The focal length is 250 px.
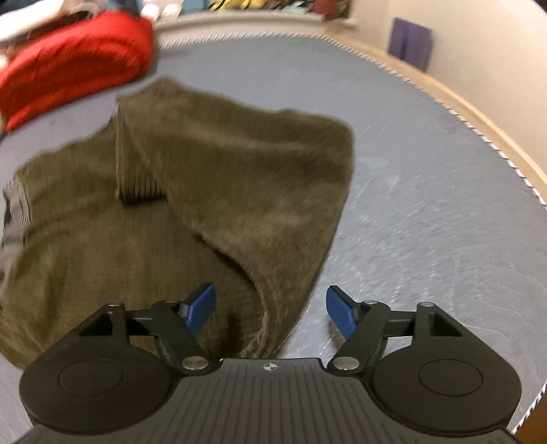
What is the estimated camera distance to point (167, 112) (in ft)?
1.094

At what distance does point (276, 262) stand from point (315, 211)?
97mm

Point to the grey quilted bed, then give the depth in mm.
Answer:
(427, 205), 302 mm

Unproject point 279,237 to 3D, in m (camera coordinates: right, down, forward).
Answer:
(0.006, 0.004, 0.204)

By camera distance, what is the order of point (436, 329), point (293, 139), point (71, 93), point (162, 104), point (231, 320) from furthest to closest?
1. point (71, 93)
2. point (162, 104)
3. point (293, 139)
4. point (231, 320)
5. point (436, 329)

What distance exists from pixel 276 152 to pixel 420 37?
1.152 metres

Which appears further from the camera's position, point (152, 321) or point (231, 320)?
point (231, 320)

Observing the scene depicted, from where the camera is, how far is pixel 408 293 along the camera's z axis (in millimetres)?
222

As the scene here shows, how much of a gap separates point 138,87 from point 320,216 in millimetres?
656

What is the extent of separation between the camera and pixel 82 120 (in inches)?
18.09

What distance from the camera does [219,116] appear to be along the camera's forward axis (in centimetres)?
32.0

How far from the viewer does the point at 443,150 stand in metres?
0.406

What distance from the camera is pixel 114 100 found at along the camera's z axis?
51.6 cm

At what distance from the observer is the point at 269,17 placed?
0.940 m

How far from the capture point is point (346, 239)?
261 millimetres

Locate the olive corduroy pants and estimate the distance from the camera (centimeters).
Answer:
(212, 191), 26.3 centimeters

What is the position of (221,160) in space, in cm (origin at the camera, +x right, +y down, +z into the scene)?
(-5.6, -8.1, 27.5)

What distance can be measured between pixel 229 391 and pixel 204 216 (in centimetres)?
21.0

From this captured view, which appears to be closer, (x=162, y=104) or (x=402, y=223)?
(x=402, y=223)
